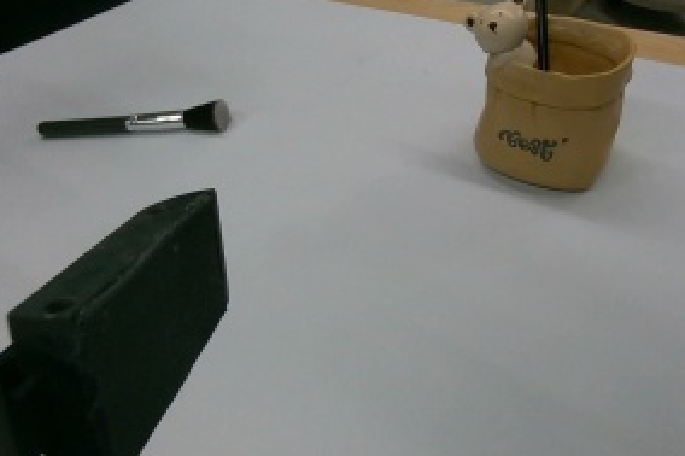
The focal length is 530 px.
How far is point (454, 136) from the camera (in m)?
0.355
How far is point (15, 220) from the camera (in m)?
0.323
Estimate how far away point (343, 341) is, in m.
0.238
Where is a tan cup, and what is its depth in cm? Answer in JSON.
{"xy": [551, 117], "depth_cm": 27.1}
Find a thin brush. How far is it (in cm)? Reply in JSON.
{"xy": [206, 119], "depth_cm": 37.6}
